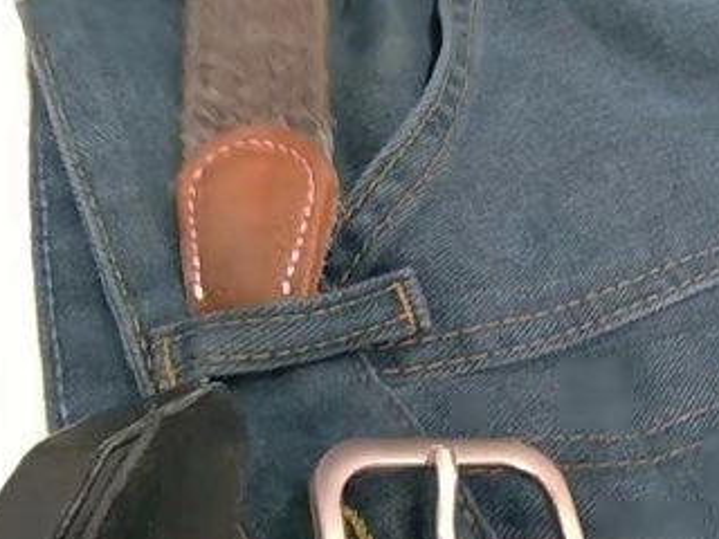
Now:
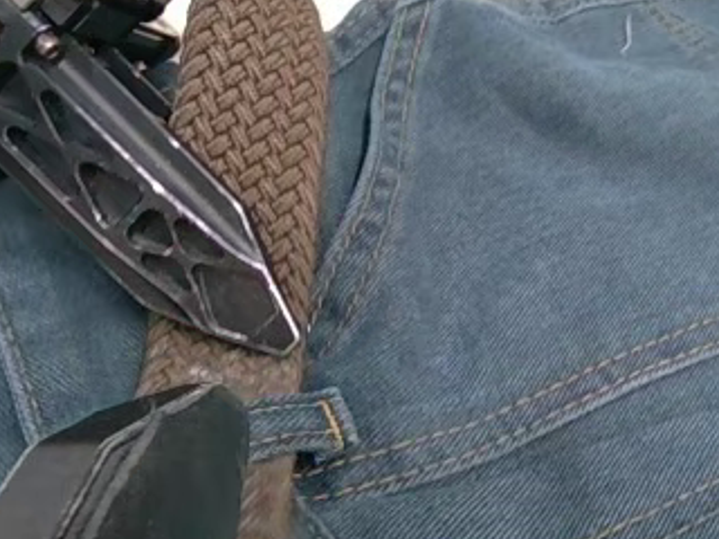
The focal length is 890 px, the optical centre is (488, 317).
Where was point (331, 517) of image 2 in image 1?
[404, 392]
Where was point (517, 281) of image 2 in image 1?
[584, 183]
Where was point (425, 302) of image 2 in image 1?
[495, 198]
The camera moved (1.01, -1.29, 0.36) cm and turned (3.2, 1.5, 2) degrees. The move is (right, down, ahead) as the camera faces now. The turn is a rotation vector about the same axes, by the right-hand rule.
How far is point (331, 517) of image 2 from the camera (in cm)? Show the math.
Match in image 1: (404, 392)
Lens distortion: small
Without the rotation = (404, 392) rotated by (-3.2, -1.5, -2) degrees = (383, 446)
Parallax in y = 446 − 517 = -71 px
Pixels from centre = 446 − 317 = 129 px
Depth = (focal length × move down − pixels from centre × move ahead) ÷ parallax = (890 × (-1.29) − 129 × 0.36) ÷ (-71) = (-1148.1 − 46.44) ÷ (-71) = -1194.54 ÷ (-71) = 16.8 cm
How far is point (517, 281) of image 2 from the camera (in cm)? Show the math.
Match in image 1: (584, 183)
Lens distortion: small
Without the rotation = (584, 183) rotated by (-3.2, -1.5, -2) degrees = (556, 231)
Parallax in y = 231 − 281 = -50 px
Pixels from centre = 231 − 317 = -86 px
Depth = (focal length × move down − pixels from centre × move ahead) ÷ parallax = (890 × (-1.29) − (-86) × 0.36) ÷ (-50) = (-1148.1 − (-30.96)) ÷ (-50) = -1117.14 ÷ (-50) = 22.3 cm
